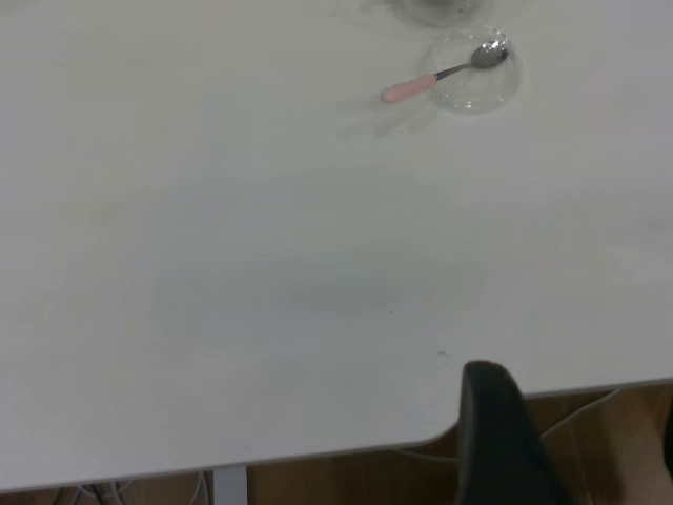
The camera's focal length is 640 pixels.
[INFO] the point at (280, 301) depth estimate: 496 mm
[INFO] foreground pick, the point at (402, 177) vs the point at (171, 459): the point at (171, 459)
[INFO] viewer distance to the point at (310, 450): 450 mm
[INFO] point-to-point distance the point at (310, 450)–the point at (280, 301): 114 mm
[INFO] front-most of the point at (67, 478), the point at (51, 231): the point at (67, 478)
